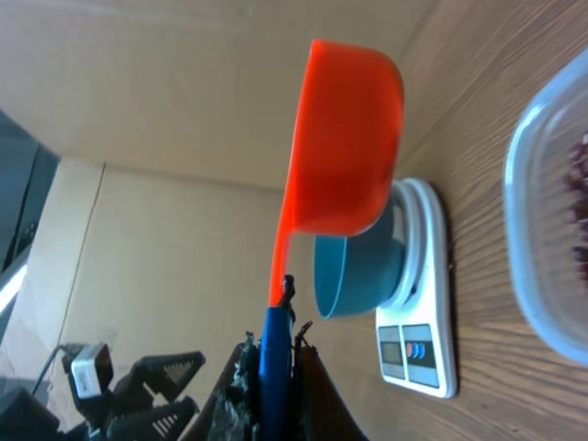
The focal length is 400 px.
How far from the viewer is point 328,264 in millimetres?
516

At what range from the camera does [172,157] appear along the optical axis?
104.7 cm

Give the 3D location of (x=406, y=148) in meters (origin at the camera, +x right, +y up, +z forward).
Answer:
(0.147, 0.094, 0.525)

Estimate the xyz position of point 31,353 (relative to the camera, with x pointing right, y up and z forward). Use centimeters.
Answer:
(-72.8, -36.9, 109.9)

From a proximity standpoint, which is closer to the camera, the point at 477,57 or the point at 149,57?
the point at 477,57

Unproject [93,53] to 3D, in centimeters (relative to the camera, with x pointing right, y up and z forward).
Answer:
(-32.1, 26.7, 63.5)

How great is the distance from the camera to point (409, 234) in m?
0.386

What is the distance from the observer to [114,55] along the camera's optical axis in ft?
2.081

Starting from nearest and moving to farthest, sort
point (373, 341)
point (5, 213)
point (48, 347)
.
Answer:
point (373, 341)
point (48, 347)
point (5, 213)

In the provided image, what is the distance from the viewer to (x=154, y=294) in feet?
3.840

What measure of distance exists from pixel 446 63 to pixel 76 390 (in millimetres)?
522

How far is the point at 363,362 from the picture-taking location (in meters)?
0.605

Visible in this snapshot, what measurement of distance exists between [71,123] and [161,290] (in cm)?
52.0

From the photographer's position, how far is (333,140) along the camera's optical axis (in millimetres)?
109

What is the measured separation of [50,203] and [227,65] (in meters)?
0.839

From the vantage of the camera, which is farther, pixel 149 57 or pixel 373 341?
pixel 149 57

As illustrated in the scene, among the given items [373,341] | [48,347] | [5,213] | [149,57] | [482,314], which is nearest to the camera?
[482,314]

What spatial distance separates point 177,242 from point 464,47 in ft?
3.194

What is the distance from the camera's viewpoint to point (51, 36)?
60.2 cm

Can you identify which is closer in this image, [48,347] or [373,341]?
[373,341]

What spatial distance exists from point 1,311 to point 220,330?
2.252 meters

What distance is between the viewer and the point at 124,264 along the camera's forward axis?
1171mm

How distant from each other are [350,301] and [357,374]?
291 mm
